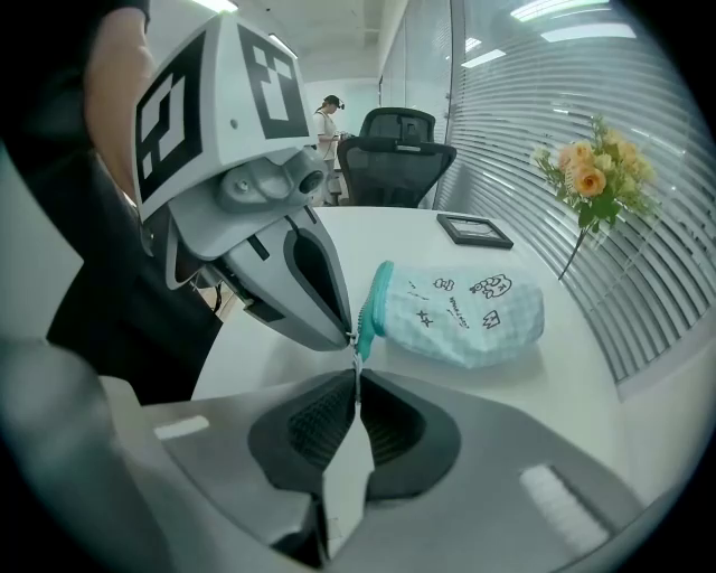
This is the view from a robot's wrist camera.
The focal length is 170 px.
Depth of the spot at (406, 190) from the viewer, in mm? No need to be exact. About 805 millimeters.
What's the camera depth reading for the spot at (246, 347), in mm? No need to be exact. About 169 millimeters.
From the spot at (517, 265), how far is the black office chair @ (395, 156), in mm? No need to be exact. About 614 millimeters.
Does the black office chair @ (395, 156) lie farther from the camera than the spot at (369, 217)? Yes.
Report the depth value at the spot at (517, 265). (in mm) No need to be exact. About 267 millimeters.
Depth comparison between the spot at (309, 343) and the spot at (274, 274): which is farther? The spot at (309, 343).
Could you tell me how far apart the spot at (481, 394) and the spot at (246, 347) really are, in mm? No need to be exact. About 256 millimeters.
